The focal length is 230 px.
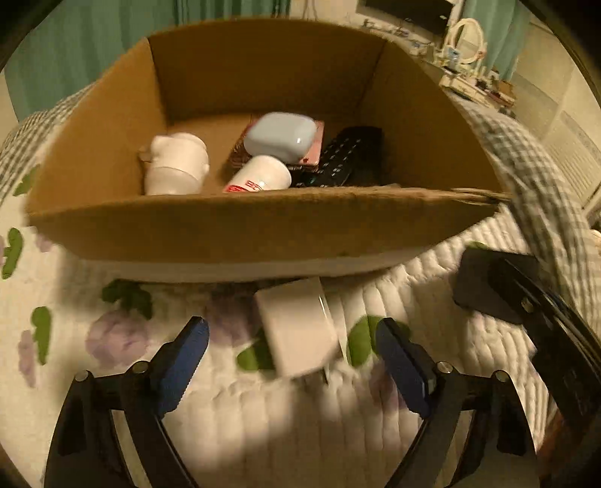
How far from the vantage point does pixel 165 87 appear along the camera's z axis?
15.3 centimetres

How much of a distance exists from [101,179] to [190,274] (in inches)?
3.28

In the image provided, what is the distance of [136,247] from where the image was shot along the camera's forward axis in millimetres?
72

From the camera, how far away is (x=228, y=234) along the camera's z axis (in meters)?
0.070

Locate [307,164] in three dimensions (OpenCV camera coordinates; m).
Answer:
(0.012, -0.066, 0.156)

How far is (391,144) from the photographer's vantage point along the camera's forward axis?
0.167 meters

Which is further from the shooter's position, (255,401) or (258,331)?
(258,331)

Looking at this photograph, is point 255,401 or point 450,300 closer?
point 255,401

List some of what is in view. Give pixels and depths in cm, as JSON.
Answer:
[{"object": "white plug adapter", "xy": [176, 165], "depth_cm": 13.1}, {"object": "white rectangular block", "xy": [296, 330], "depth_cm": 12.5}, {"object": "black remote", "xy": [346, 158], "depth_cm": 16.5}, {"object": "cardboard box", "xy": [244, 229], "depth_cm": 6.8}, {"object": "light blue case", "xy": [280, 135], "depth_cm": 14.5}]

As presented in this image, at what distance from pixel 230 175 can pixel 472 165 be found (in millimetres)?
170

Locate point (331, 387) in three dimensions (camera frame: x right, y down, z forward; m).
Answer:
(0.024, 0.080, 0.126)

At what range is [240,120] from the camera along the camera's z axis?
0.197 metres

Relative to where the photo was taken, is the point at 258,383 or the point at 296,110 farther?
the point at 296,110

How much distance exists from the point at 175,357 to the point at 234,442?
6.9cm

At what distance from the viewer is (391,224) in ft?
0.247

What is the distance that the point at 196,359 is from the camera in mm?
92

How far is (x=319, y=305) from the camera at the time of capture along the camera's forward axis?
0.438ft

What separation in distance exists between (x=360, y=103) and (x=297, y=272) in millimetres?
205
